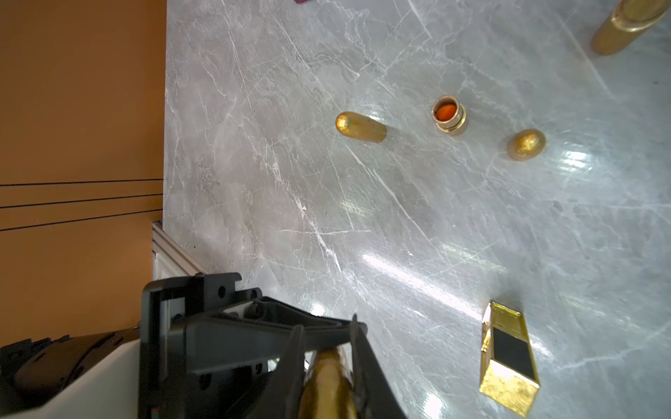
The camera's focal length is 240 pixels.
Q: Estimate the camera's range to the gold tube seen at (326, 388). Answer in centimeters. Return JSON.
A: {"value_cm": 7.2}
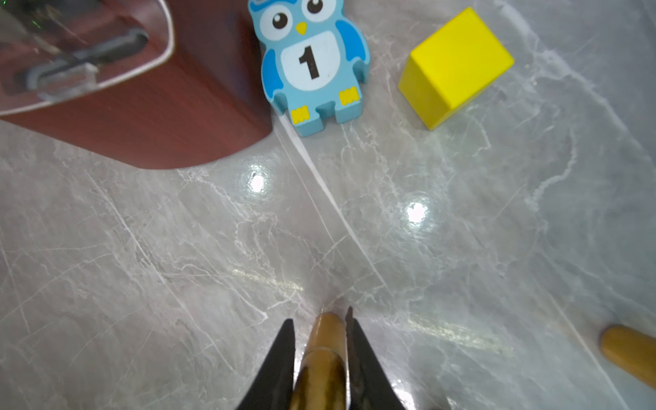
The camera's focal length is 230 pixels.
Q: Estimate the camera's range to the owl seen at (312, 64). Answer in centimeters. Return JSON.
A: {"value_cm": 11.3}
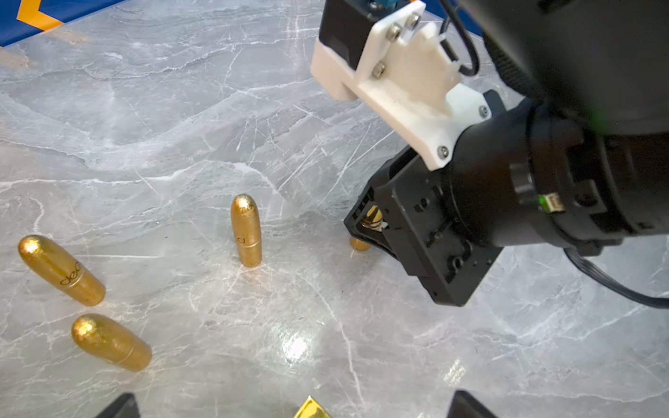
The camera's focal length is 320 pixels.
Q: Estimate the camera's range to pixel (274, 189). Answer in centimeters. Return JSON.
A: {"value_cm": 28.7}
